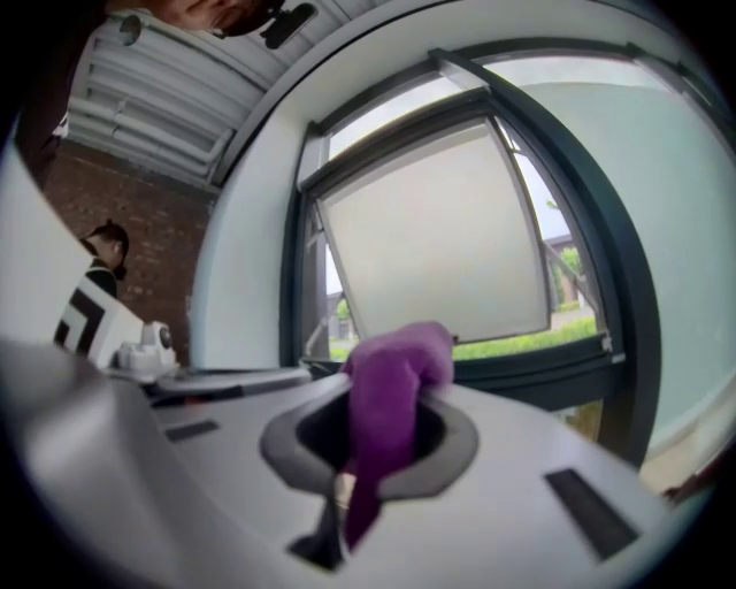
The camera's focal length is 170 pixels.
In camera coordinates, the surface at [439, 142] has a depth of 480 mm.
Between the surface at [491, 357] and the surface at [234, 313], the distance is 656 mm.
The distance from the camera to the surface at [384, 304] is 736 mm.
